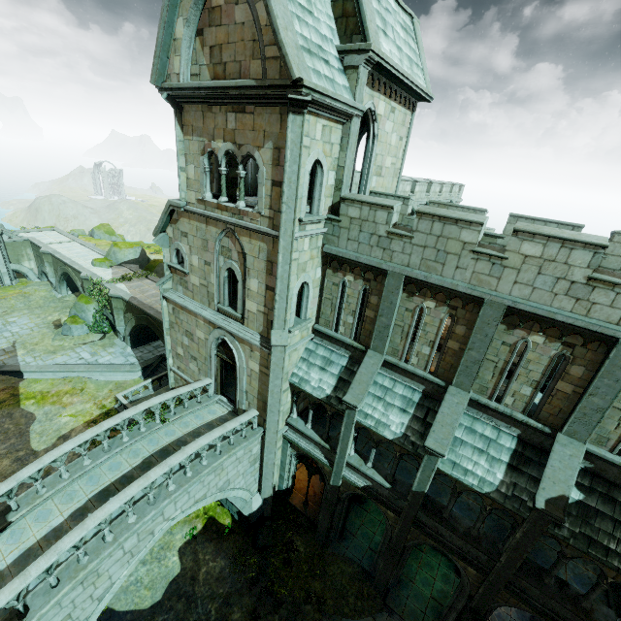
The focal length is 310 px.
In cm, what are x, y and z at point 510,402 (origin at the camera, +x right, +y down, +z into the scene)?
(657, 301, 1019)

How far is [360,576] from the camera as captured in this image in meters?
14.6

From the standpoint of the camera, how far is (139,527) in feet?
31.4

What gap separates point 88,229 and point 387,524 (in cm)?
9416

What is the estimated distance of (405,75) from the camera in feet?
38.8

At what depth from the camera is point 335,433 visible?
15789 millimetres

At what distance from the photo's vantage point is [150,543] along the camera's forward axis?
34.5ft

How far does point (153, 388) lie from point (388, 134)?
2200 centimetres

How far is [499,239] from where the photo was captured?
38.7 feet

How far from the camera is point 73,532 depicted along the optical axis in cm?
831

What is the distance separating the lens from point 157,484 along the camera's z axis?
11.1 meters

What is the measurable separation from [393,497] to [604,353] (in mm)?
8907

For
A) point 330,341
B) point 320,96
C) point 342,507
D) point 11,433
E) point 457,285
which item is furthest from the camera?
point 11,433

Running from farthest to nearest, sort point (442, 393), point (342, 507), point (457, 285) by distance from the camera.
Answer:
point (342, 507)
point (442, 393)
point (457, 285)

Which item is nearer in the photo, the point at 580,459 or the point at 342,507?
the point at 580,459

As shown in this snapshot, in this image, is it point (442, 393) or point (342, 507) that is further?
point (342, 507)

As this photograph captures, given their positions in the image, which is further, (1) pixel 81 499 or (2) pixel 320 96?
(1) pixel 81 499

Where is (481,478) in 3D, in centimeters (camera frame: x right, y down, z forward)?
(561, 552, 1018)

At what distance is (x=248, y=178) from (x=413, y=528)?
1819cm

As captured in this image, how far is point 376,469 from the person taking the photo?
42.8 feet

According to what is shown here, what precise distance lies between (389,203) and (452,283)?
11.1ft

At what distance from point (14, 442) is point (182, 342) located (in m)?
13.5

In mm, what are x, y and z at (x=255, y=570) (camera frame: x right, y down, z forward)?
(-2588, 12252, 14656)
